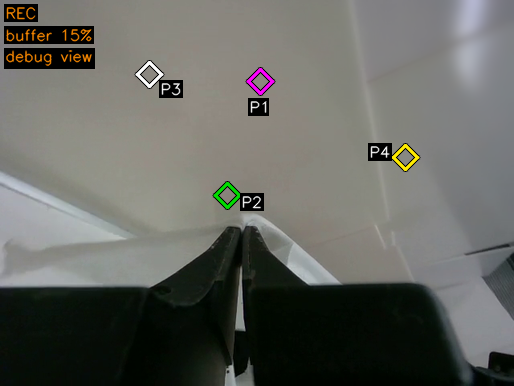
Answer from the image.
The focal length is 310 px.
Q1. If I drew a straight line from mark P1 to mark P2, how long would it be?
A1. about 273 millimetres

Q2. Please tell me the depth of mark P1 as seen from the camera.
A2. about 405 millimetres

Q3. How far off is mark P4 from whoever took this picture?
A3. about 620 millimetres

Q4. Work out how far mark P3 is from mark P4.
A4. about 499 millimetres

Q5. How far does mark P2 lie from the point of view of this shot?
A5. about 628 millimetres

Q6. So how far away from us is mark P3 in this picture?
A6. about 371 millimetres

